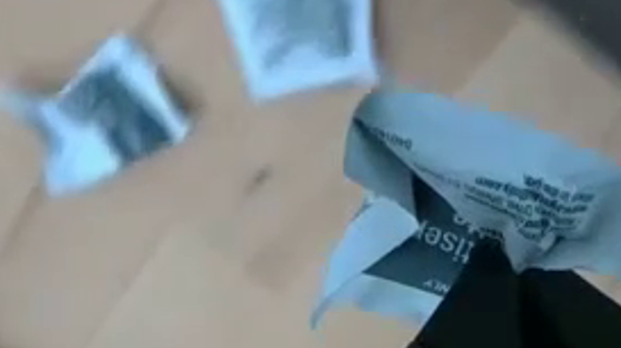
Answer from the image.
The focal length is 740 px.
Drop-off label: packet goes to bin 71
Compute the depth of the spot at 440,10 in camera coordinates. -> Its depth is about 8.7 inches.
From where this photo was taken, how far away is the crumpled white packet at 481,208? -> 4.2 inches or so.
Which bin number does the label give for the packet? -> The label gives bin 71.
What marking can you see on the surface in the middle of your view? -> There is a small dark spot, like a knot, in the light brown wood.
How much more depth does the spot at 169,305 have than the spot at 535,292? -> Depth difference is 8.1 inches.
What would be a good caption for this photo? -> A dark gripper at a crumpled printed packet, with two more packets lying on a wooden surface.
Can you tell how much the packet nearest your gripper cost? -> No, I can't tell what it cost from this photo.
